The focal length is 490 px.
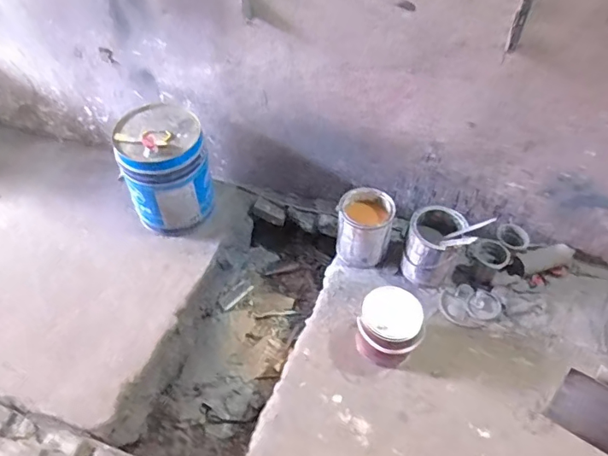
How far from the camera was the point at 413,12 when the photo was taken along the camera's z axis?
1.180m

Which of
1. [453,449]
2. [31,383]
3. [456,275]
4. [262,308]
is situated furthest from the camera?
[262,308]

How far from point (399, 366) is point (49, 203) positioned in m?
1.362

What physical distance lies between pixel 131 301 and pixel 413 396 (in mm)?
883

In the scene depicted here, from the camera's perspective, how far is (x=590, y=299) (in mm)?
1594

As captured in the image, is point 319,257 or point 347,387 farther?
point 319,257

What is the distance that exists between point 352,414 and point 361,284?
16.29 inches

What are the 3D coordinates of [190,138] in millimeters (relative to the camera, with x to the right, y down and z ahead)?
(-358, -280, 1548)

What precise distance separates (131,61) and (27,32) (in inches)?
15.44

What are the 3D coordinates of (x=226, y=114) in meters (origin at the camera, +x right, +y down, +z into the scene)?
(-0.254, -0.372, 1.622)

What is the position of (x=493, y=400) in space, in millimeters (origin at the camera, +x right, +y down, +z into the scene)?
(507, 463, 1322)

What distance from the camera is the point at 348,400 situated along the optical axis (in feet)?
4.325

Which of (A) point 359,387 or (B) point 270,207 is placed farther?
(B) point 270,207

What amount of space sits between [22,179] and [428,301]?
160.6cm

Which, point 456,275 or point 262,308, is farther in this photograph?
point 262,308

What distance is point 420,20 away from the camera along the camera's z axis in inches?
46.93

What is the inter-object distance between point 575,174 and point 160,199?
1.235 meters

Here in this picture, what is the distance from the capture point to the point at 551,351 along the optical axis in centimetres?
145.0

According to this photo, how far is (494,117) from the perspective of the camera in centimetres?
132.9

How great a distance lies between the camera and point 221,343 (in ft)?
5.566

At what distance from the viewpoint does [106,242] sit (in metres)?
1.646

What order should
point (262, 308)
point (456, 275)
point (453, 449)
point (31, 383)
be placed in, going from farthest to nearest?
1. point (262, 308)
2. point (456, 275)
3. point (31, 383)
4. point (453, 449)

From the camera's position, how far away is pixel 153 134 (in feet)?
4.787
